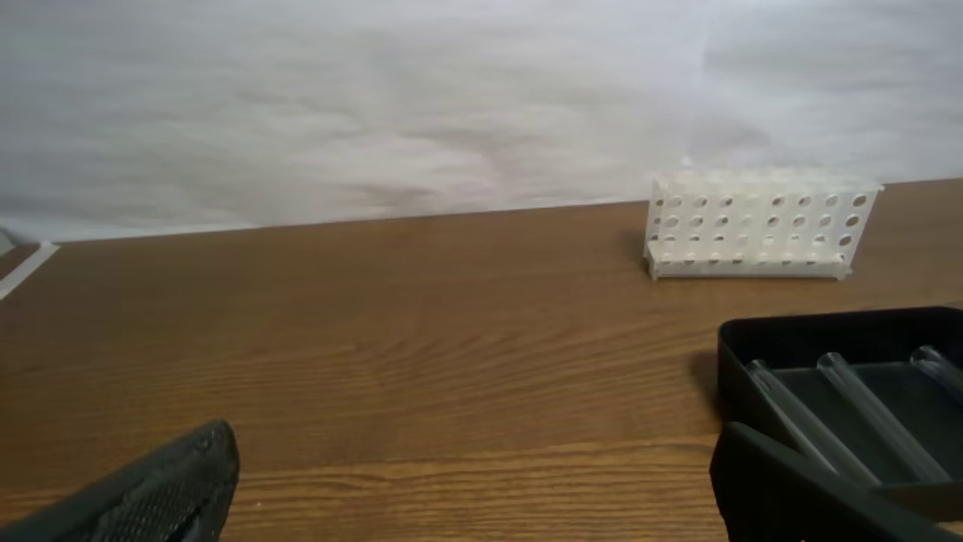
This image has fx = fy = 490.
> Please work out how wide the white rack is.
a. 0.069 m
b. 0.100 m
b
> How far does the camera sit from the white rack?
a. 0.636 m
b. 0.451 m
b
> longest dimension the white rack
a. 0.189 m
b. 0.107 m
a
